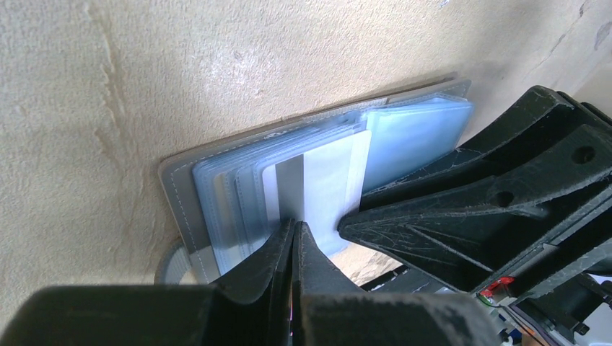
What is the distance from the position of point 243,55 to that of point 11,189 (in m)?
0.076

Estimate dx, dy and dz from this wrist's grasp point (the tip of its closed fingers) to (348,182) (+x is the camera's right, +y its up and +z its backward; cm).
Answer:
(2.6, 2.1, -0.5)

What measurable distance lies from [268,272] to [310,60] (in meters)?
0.076

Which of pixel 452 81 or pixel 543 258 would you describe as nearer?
pixel 543 258

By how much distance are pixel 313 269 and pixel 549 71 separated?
271mm

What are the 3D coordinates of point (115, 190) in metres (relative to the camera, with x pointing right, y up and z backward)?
(-0.065, -0.005, -0.102)

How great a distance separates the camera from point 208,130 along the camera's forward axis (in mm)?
108

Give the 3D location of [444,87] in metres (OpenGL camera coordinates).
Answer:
(0.074, 0.049, -0.171)

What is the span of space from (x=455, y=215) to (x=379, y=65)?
7.7 cm

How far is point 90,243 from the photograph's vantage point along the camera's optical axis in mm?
108

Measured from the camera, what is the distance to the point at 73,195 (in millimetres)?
95

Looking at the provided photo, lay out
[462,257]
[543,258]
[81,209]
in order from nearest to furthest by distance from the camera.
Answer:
1. [81,209]
2. [543,258]
3. [462,257]

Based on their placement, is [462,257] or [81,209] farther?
[462,257]

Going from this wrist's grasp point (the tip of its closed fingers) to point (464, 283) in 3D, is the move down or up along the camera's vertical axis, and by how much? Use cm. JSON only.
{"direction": "down", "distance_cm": 3.6}

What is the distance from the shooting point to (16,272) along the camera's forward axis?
0.100 m

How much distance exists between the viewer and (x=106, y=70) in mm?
81

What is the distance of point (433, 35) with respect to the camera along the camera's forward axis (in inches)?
5.67

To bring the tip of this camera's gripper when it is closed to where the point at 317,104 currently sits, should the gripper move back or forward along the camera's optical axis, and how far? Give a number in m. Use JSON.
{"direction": "back", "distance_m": 0.019}

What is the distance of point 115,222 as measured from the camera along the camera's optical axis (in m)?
0.109

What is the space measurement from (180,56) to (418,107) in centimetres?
11.0

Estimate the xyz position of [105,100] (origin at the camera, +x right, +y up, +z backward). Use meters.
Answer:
(-0.057, 0.021, -0.085)

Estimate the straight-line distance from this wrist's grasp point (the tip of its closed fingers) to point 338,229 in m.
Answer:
0.035

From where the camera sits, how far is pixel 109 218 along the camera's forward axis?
10.7cm

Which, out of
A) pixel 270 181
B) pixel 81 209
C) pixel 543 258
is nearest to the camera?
pixel 81 209

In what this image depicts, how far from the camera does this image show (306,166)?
13.2cm

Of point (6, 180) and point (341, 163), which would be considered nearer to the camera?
point (6, 180)

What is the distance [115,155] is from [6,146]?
2.4 cm
